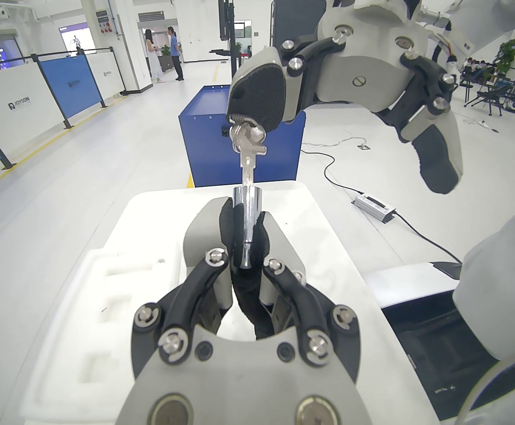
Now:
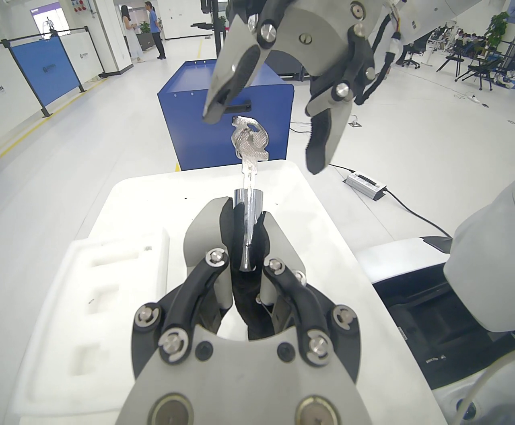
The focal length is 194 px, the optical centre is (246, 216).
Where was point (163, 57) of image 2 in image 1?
[181, 78]
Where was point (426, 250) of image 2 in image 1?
[436, 276]
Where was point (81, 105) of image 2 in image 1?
[102, 119]
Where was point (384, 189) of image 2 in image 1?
[394, 212]
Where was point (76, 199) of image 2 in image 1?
[90, 208]
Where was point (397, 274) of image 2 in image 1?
[406, 299]
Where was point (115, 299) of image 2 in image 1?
[127, 308]
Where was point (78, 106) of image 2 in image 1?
[99, 120]
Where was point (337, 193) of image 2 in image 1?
[345, 213]
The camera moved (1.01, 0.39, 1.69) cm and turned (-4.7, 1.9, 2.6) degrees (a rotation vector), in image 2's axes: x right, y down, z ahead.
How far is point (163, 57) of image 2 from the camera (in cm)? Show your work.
Same point in image 1: (181, 78)
Lens distortion: too large to triangulate
Depth by eye ≈ 568.4 cm
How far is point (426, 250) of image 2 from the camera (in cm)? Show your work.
Same point in image 1: (436, 276)
Lens distortion: too large to triangulate
Depth by eye ≈ 68.3 cm
